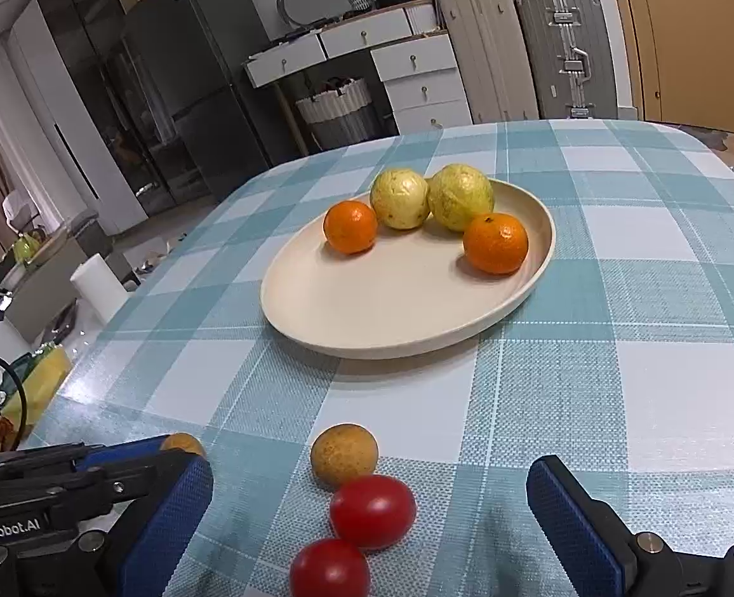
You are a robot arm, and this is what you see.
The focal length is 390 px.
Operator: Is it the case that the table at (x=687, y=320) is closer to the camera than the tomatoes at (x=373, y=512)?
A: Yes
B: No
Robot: B
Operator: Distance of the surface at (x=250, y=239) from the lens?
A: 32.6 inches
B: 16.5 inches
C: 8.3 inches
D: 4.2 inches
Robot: B
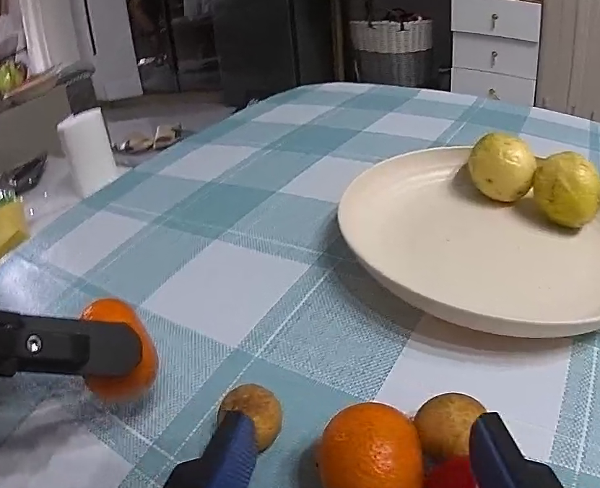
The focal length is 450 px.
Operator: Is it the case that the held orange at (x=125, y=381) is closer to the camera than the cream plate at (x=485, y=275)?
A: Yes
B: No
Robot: A
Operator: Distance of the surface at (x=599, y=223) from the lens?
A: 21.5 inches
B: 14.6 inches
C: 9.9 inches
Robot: C
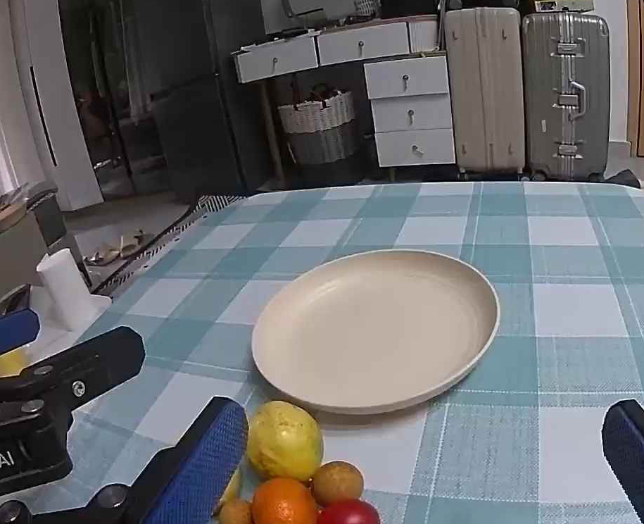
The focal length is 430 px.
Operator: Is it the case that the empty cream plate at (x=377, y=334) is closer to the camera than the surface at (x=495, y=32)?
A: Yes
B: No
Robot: A
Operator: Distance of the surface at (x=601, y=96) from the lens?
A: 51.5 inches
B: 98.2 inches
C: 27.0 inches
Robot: A
